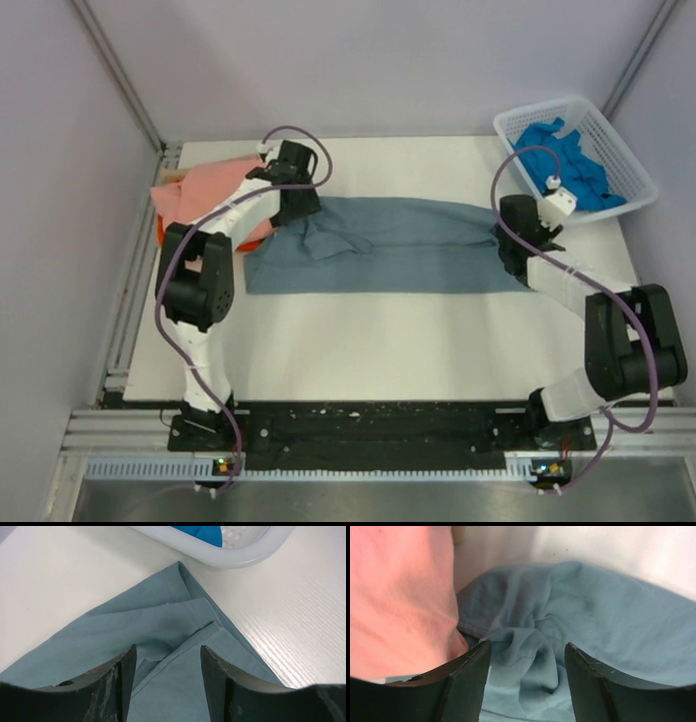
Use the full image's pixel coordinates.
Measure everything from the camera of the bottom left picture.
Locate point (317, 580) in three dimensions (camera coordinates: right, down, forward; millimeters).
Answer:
(163, -51, 197)

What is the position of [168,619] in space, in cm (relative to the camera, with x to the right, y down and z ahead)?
(-0.5, -0.6, 19.5)

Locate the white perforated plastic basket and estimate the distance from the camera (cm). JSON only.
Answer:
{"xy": [236, 556], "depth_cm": 11.7}

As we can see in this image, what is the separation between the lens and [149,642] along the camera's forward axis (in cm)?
22.1

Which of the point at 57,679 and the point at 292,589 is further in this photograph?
the point at 57,679

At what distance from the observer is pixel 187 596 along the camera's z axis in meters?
0.220

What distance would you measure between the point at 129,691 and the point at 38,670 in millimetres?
222

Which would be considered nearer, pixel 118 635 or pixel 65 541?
pixel 118 635

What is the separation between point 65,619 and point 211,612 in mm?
223

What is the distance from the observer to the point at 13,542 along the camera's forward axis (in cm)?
32.0

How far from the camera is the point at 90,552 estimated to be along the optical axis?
0.906 feet

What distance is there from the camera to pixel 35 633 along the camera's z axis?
279 mm

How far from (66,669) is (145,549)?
20.7 centimetres

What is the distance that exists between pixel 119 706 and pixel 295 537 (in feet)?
0.842

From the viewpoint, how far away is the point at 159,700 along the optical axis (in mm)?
220

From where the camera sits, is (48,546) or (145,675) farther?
(48,546)

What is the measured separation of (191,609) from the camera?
18.6cm

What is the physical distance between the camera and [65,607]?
0.273 metres
